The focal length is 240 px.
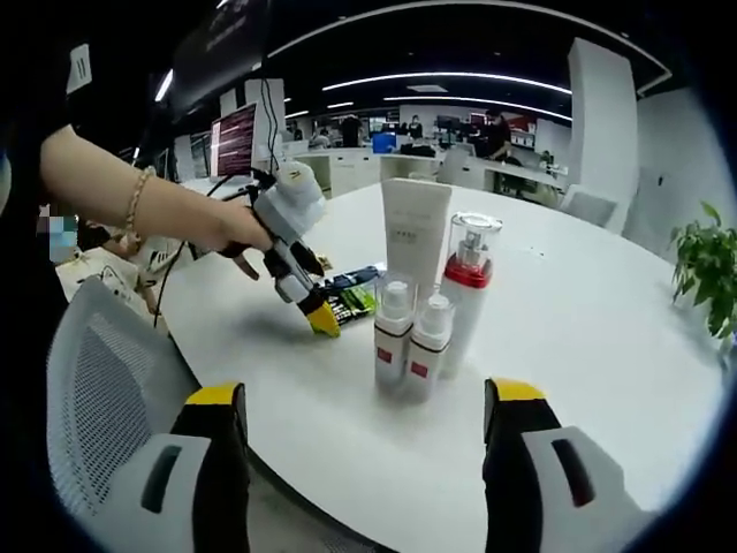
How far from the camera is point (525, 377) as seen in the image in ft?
0.727

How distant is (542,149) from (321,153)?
4.725 m

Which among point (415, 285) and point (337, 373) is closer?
point (415, 285)

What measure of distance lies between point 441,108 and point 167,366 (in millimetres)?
6001

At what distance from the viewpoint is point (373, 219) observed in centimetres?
66.4

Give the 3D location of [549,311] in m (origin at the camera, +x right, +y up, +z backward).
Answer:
(0.298, -0.055, -0.308)

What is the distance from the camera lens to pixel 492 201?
0.849 meters

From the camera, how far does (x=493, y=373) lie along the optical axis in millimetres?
235

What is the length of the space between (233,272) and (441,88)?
5881 mm

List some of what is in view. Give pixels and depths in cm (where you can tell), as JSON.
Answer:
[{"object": "upright white tube", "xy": [415, 236], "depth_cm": 20.1}, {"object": "mesh chair", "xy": [105, 392]}, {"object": "sachet", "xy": [351, 294], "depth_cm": 37.0}, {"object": "red band", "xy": [470, 282]}]

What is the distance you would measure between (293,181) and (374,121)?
5.817m

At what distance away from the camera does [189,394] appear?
218mm

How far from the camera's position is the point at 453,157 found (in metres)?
2.010

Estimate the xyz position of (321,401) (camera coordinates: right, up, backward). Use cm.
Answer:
(-4.4, -12.7, -22.4)

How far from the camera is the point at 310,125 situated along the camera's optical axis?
4.779 meters

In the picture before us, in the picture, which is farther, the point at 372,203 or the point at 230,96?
the point at 230,96

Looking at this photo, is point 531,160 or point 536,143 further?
point 536,143

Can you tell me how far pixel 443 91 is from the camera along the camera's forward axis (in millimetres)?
4085
